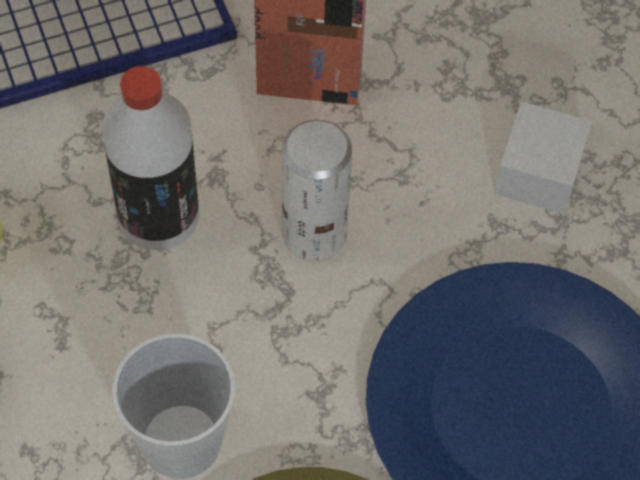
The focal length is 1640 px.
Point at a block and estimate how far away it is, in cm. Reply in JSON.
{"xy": [542, 157], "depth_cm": 133.7}
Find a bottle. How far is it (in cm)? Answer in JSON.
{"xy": [151, 162], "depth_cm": 122.5}
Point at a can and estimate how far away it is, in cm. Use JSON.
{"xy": [315, 189], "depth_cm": 123.5}
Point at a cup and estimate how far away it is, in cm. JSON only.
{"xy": [175, 402], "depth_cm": 126.2}
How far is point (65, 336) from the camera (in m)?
1.299
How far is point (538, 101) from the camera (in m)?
1.418
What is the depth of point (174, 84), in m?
1.420
